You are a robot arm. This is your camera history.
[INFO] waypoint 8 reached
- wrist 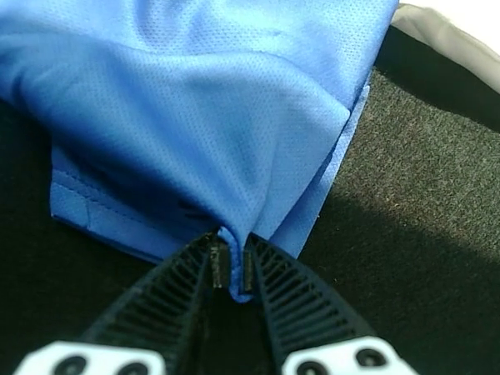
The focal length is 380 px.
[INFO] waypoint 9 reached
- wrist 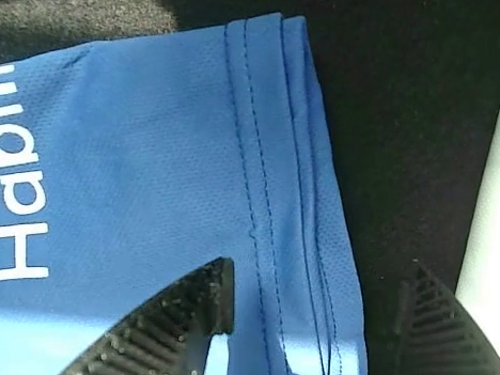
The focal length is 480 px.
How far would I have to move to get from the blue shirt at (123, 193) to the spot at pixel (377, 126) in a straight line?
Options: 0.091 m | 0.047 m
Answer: 0.091 m
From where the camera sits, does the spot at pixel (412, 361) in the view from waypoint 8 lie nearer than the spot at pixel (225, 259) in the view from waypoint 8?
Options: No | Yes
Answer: No
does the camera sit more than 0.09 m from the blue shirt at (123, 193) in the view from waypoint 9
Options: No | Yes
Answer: Yes
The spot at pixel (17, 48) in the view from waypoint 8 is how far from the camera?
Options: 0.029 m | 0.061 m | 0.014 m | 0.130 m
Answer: 0.130 m
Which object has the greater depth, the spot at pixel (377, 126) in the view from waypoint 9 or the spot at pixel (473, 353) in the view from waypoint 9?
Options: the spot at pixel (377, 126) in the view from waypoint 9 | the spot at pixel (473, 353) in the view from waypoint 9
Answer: the spot at pixel (377, 126) in the view from waypoint 9
